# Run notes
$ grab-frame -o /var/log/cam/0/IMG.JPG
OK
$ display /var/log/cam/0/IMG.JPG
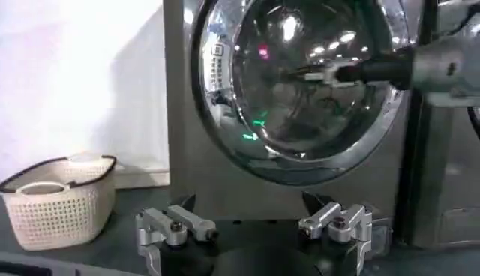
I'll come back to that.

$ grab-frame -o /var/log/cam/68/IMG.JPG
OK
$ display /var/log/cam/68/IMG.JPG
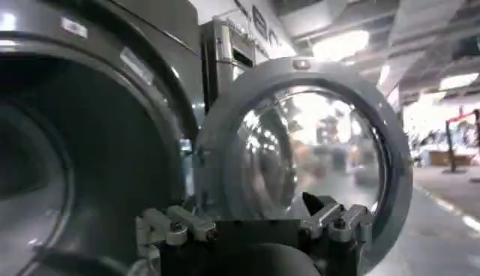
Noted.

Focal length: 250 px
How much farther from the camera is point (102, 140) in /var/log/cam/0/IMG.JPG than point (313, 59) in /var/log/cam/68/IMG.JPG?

64.3 cm

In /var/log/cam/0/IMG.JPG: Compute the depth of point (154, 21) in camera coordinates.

121.2 cm

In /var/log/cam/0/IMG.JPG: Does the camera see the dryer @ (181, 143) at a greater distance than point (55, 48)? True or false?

false

